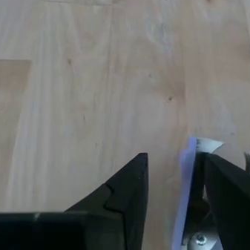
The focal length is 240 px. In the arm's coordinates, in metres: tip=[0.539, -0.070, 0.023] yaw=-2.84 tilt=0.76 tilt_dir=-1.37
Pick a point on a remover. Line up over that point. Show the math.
Remover: pixel (189, 177)
Where the gripper would land: (168, 169)
Gap right in the image ~ 0.011 m
Gap up in the image ~ -0.005 m
Image right, in the arm's axes = (cos(yaw), sin(yaw)) = (cos(-2.84), sin(-2.84)) = (-0.955, -0.297)
Image up, in the arm's axes = (-sin(yaw), cos(yaw)) = (0.297, -0.955)
Move = gap right * image right + gap up * image up = 0.011 * (-0.955, -0.297) + (-0.005) * (0.297, -0.955) = (-0.012, 0.002) m
New position = tip + move = (0.539, -0.070) + (-0.012, 0.002) = (0.527, -0.068) m
Distance to move = sqrt((-0.012)**2 + 0.002**2) = 0.012 m
Lined up to begin with (within 0.02 m)? 0.012 < 0.02, so yes
